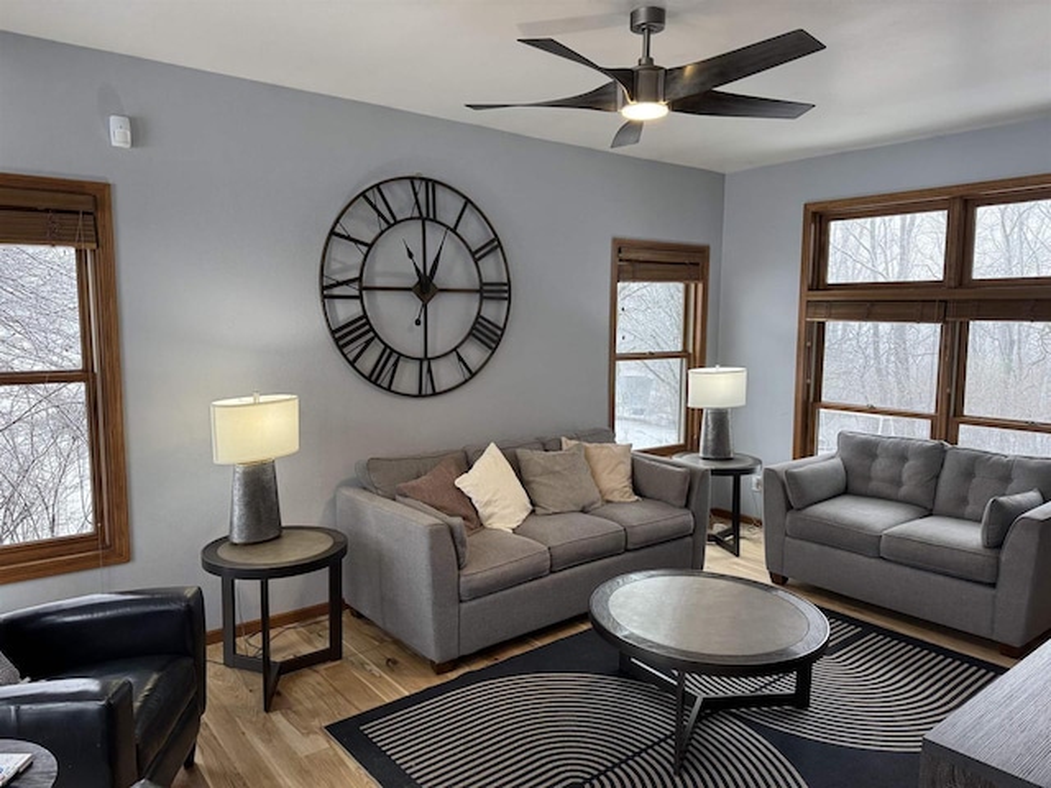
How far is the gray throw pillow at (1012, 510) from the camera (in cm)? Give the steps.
Edge pixels: (1038, 490), (982, 546)
True span ≈ 37.2 cm
Apparent span = √((1038 − 982)² + (546 − 490)²) = 79 px
Focal length ≈ 730 px
Depth = focal length × true span ÷ apparent span = 730 × 37.2 ÷ 79 = 343.7 cm
